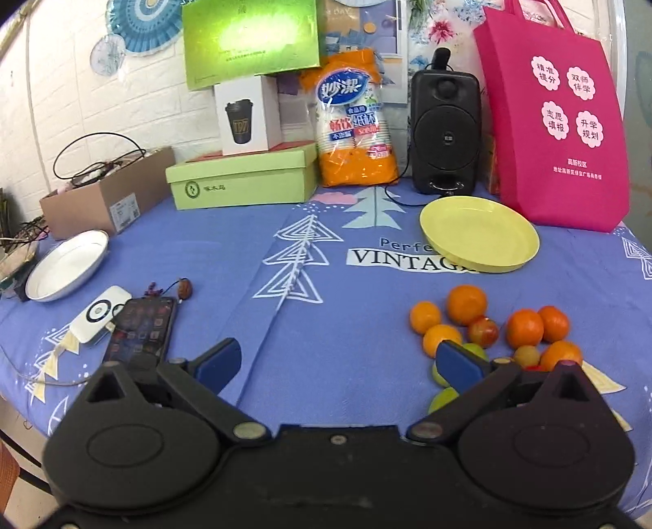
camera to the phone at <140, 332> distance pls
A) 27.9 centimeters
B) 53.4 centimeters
A

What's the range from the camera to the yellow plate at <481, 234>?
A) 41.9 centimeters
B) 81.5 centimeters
A

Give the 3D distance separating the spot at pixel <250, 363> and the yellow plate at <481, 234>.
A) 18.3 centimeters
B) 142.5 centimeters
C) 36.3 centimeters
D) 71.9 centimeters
C

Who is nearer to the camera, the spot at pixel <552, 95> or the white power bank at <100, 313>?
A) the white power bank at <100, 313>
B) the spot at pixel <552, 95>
A

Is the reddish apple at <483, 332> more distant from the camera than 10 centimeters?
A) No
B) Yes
B

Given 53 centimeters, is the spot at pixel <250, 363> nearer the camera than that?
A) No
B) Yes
B

